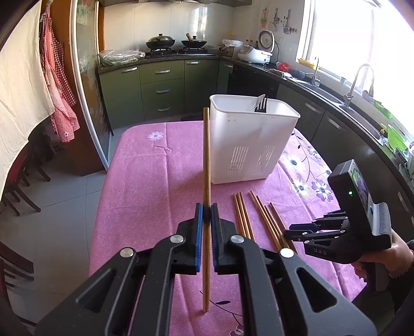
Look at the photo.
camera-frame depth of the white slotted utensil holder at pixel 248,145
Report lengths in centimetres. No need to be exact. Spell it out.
Twenty-four centimetres
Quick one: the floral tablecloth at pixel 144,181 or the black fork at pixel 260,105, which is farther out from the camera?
The floral tablecloth
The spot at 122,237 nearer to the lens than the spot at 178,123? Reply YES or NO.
YES
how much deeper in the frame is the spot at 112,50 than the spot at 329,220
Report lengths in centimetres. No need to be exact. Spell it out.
Eighty-five centimetres
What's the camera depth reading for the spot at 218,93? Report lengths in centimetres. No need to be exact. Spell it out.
One hundred seventy-four centimetres
